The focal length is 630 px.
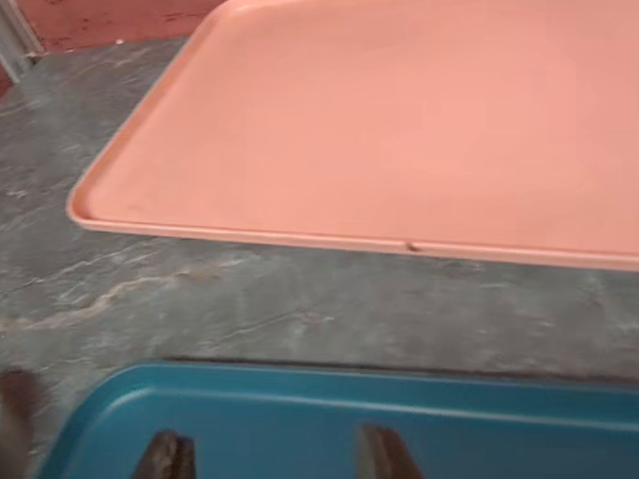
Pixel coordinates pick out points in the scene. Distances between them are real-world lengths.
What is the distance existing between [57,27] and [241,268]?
479 millimetres

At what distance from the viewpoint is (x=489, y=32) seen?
40.0 centimetres

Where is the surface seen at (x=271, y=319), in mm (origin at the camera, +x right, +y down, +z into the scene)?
(-24, 33, 313)

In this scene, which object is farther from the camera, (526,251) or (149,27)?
(149,27)

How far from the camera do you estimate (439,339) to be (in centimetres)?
27.8

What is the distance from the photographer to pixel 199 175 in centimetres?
40.5

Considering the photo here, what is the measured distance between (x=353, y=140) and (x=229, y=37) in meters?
0.205

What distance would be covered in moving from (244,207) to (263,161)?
3.8 centimetres

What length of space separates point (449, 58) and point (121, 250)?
235 mm

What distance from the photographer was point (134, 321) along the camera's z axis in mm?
342

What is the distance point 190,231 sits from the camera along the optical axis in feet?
1.159

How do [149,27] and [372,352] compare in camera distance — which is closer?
[372,352]

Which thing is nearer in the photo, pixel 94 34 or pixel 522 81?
pixel 522 81

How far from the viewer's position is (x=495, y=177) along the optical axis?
32.1 cm

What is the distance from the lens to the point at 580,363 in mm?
254

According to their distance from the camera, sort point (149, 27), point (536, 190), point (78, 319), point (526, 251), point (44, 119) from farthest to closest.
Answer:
1. point (149, 27)
2. point (44, 119)
3. point (78, 319)
4. point (536, 190)
5. point (526, 251)

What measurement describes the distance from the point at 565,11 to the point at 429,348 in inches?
9.18

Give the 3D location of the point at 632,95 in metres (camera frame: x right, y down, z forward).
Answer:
(0.158, -0.071, 0.326)

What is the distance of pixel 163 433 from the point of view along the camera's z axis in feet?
0.325

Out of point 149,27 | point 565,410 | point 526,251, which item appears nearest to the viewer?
point 565,410

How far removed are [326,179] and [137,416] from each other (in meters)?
0.151

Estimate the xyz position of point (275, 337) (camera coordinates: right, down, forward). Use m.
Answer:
(-0.022, 0.040, 0.305)

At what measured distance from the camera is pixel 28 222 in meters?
0.439
